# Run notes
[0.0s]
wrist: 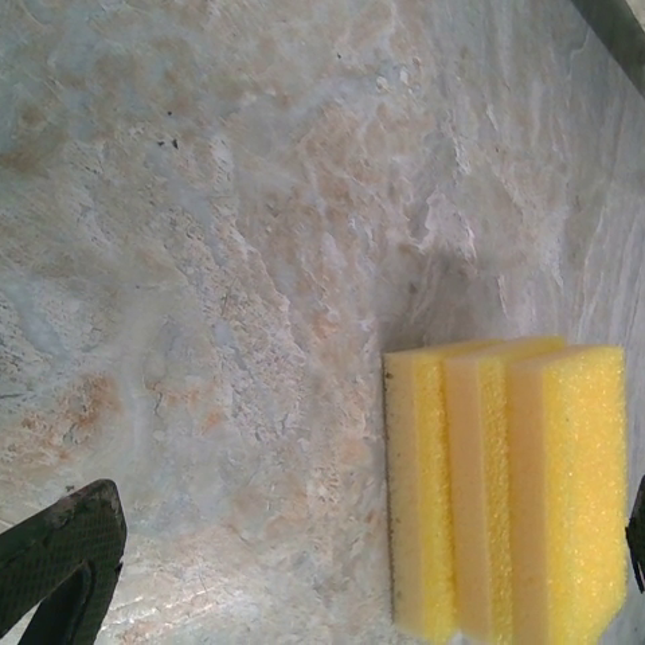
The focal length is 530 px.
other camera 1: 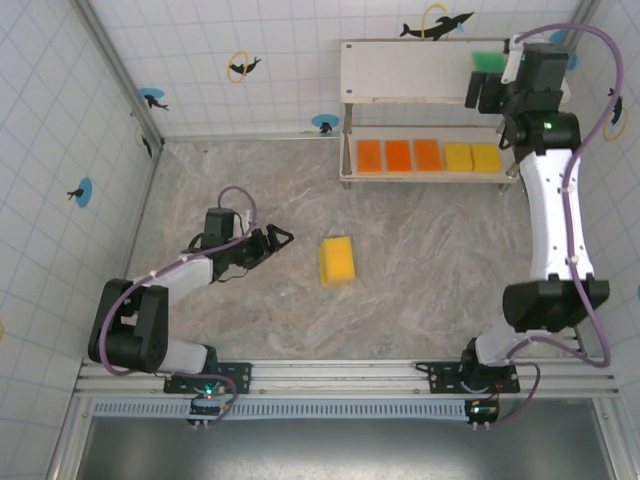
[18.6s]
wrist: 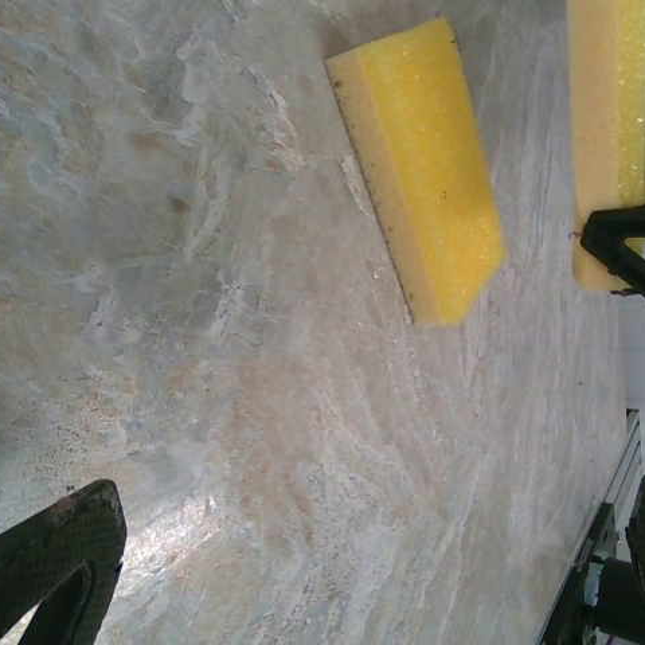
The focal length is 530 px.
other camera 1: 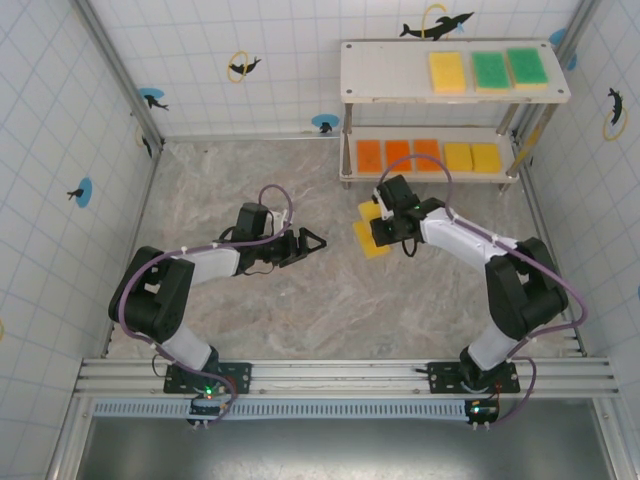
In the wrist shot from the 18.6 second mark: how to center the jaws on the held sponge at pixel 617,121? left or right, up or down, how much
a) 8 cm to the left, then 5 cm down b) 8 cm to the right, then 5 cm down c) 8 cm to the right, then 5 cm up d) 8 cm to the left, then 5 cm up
c
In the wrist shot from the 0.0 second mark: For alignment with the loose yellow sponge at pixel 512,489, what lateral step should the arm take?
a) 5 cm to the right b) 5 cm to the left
a
